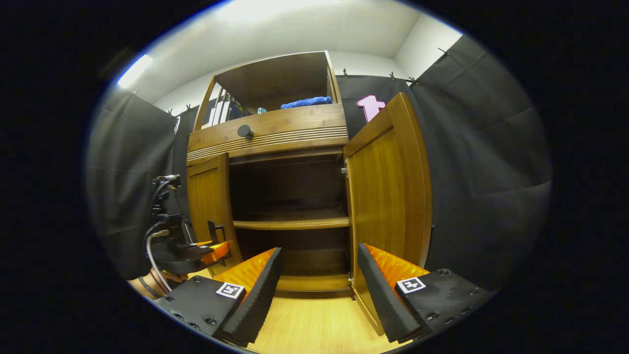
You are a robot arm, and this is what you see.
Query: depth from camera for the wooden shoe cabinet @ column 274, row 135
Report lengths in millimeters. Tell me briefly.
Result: Roughly 453 millimetres from the viewpoint.
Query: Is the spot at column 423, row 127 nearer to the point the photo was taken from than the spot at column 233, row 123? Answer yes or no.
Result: No.
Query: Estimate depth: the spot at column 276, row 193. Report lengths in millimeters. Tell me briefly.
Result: The depth is 820 millimetres.
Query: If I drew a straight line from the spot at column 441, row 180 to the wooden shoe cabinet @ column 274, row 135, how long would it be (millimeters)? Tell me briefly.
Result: Best guess: 995 millimetres.
